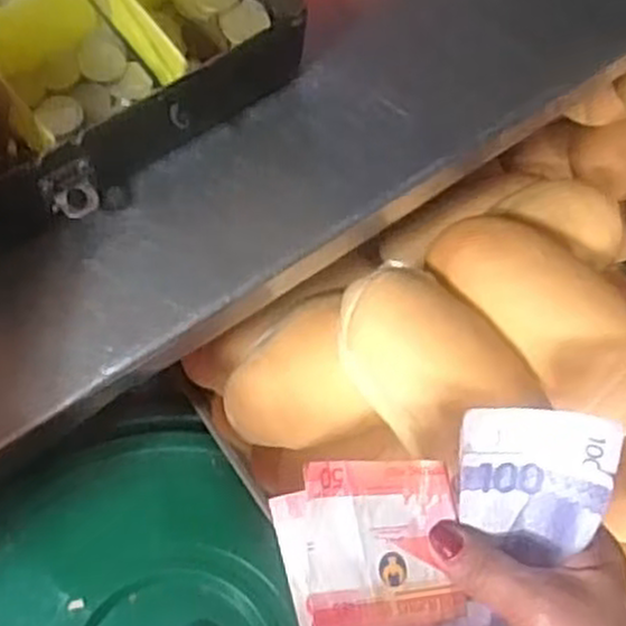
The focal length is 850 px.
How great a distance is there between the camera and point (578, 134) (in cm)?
74.0

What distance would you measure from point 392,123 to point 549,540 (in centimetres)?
24.0

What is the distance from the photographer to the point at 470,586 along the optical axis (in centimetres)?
33.1

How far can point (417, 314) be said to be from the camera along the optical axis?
474 millimetres

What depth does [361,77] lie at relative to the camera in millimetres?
478

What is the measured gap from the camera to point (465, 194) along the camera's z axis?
0.639 m

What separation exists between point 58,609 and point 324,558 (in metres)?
0.419

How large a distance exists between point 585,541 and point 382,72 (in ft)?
0.903

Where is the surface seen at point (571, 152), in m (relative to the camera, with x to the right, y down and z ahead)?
(0.225, -0.136, 0.749)

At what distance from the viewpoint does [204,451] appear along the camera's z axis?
70.8 cm

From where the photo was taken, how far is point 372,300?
1.566 ft

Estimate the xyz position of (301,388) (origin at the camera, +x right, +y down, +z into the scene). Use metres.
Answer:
(-0.006, 0.047, 0.511)

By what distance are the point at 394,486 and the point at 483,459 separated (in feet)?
0.132

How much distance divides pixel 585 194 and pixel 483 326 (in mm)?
156

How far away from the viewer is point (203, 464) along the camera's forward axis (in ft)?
2.312

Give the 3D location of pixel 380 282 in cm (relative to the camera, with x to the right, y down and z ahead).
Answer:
(3.8, -1.5, 48.2)

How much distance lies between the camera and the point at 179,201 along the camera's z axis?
17.69 inches

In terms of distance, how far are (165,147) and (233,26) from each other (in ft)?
0.276
